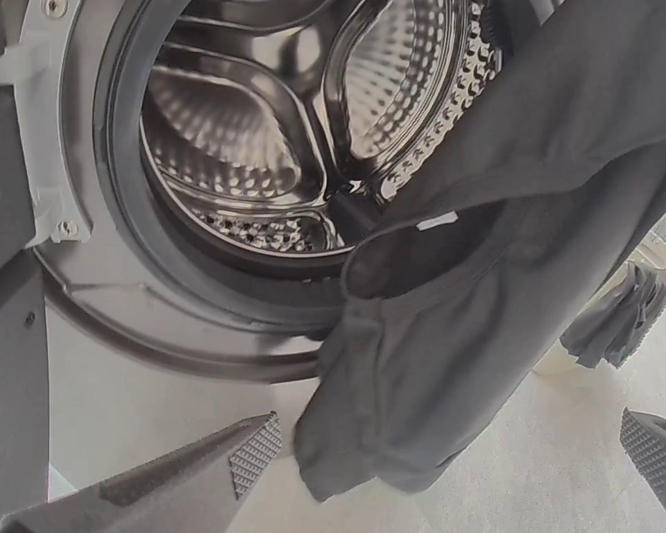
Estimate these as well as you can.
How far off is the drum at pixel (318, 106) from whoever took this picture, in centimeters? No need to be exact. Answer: I'd say 47 cm.
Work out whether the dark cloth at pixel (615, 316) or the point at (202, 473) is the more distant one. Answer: My answer is the dark cloth at pixel (615, 316).
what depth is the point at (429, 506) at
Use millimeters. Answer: Maybe 478 mm.
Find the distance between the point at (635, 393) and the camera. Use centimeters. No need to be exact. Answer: About 71 cm from the camera.
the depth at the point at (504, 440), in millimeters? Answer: It's 582 mm away.
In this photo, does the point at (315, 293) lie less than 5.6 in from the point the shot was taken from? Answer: no
